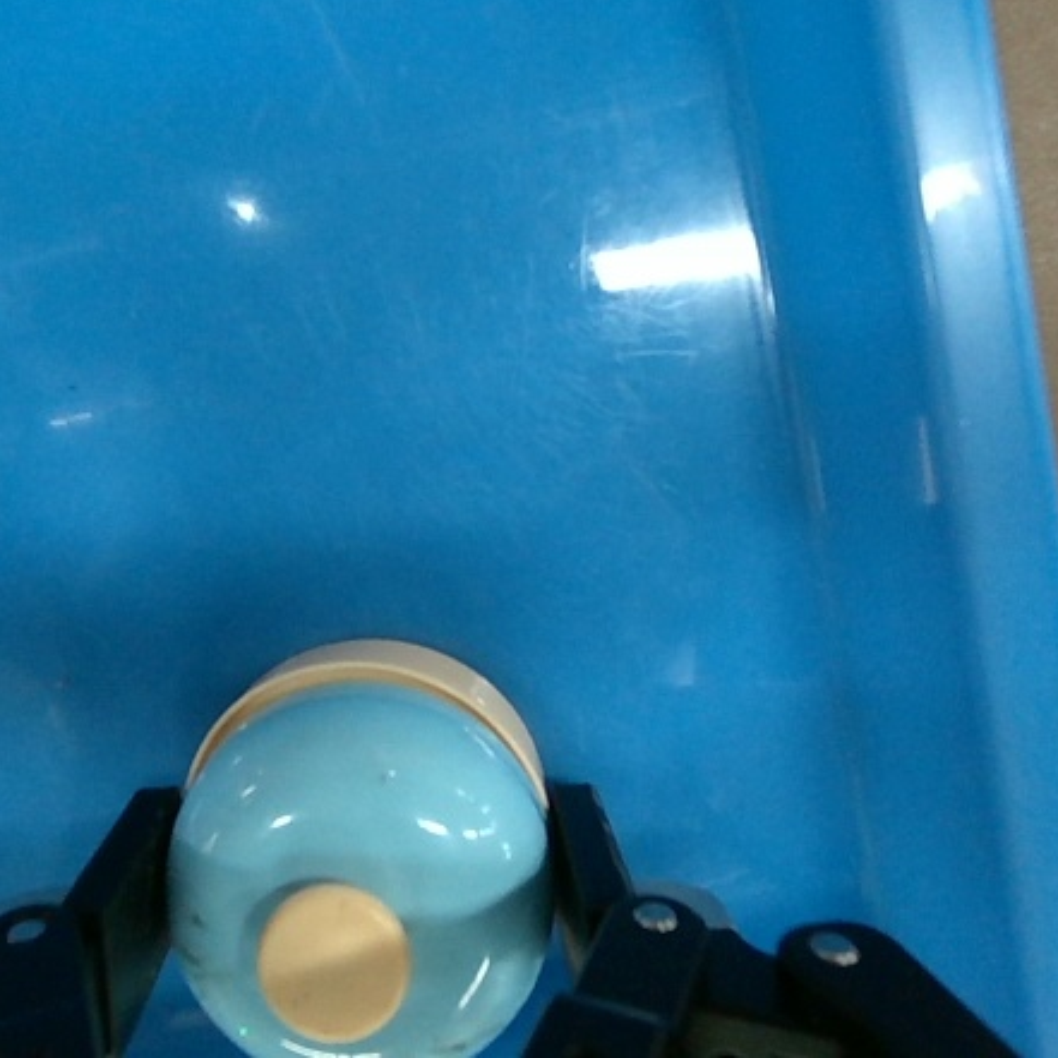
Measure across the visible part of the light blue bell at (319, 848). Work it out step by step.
Real size ≈ 5.4 cm
Opposite edges: (171, 848), (548, 848)
Apparent size = 548 − 171 = 377 px
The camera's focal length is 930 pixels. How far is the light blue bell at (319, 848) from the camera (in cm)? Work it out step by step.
Depth = focal length × real size ÷ apparent size = 930 × 5.4 ÷ 377 = 13.3 cm
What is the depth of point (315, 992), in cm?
12.1
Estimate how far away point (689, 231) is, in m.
0.15
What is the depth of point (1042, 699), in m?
0.12
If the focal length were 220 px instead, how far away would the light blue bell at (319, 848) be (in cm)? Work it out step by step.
Depth = focal length × real size ÷ apparent size = 220 × 5.4 ÷ 377 = 3.2 cm
